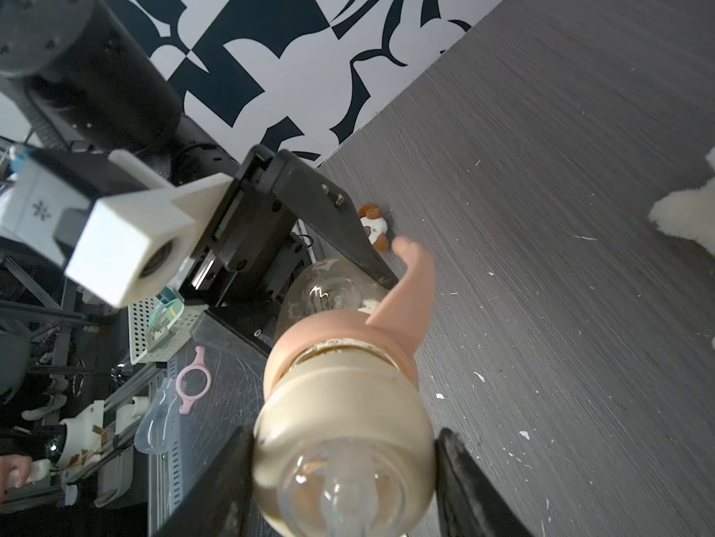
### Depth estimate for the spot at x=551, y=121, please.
448 mm

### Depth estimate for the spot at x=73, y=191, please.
92 mm

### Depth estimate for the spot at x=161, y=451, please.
654 mm

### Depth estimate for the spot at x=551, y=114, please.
452 mm

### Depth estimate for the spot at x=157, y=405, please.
670 mm

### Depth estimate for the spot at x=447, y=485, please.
83 mm

